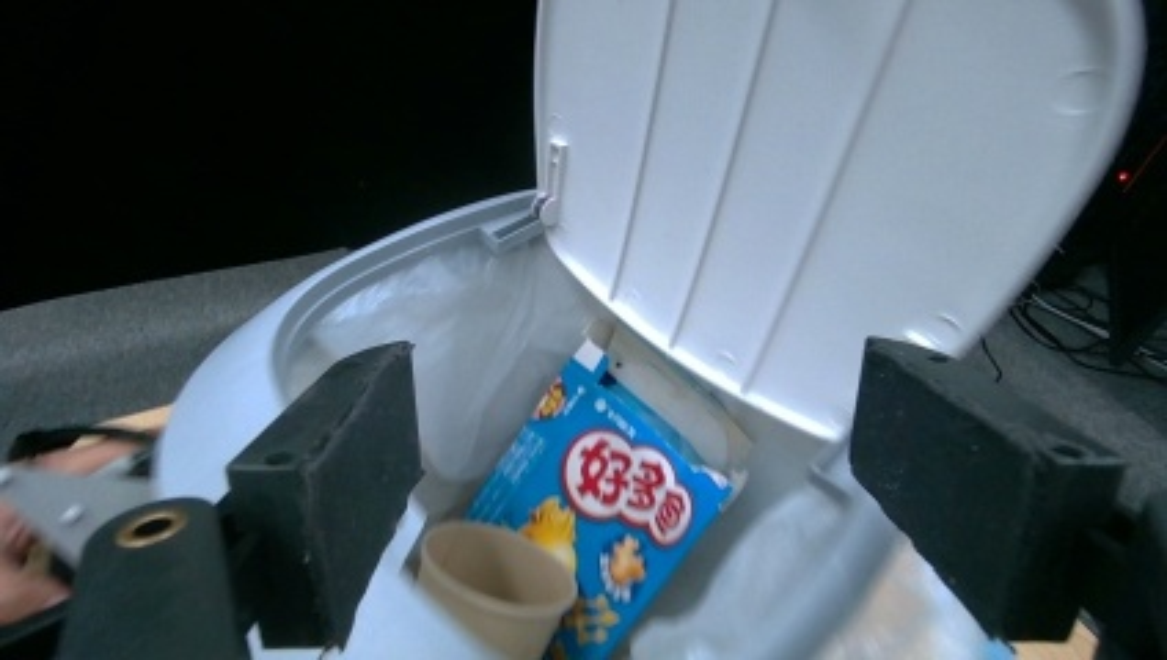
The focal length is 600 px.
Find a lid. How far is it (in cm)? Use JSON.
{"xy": [824, 160], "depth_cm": 16.3}
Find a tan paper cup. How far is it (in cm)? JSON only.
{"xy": [491, 576], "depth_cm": 27.6}
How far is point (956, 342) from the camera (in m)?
0.152
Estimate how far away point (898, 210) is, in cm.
15.3
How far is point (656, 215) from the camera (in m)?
0.218
